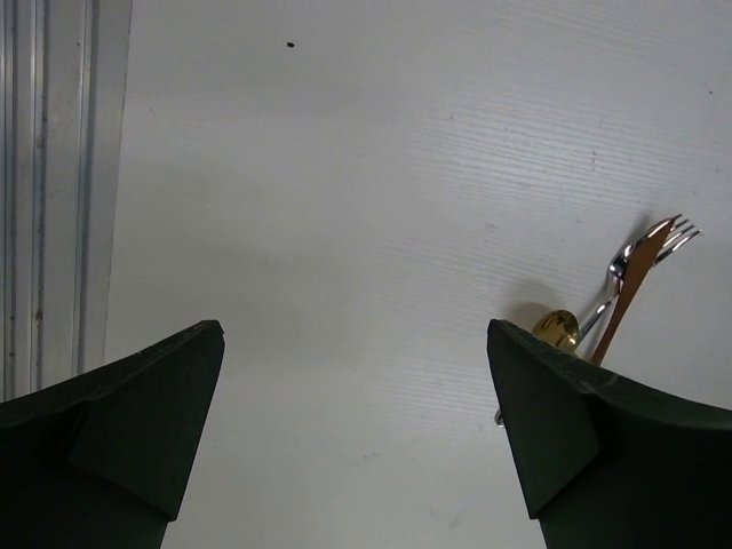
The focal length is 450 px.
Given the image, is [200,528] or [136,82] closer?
[136,82]

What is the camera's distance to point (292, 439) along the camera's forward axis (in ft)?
1.10

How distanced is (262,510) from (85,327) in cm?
19.3

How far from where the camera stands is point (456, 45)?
277 millimetres

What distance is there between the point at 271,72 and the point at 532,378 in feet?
0.81

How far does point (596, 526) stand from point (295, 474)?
29.7 cm

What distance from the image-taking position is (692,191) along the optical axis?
12.06 inches

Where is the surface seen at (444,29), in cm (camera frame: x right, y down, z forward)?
(4.6, -15.6, 27.5)

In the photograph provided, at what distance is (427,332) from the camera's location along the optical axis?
32.0 centimetres

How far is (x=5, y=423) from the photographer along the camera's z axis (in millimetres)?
67

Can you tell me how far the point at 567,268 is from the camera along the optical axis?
31.4 cm

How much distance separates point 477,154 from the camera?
29.4 cm

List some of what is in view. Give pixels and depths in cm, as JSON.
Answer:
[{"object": "gold spoon bowl", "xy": [557, 328], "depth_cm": 29.8}, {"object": "silver fork", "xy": [619, 269], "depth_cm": 31.5}]

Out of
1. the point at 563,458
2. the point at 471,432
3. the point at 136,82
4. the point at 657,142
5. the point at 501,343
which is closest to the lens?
the point at 563,458

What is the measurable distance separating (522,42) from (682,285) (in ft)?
0.68

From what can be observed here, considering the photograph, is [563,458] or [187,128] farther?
[187,128]

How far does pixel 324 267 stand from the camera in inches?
12.04

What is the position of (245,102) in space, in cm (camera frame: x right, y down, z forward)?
(-7.8, -11.2, 27.9)
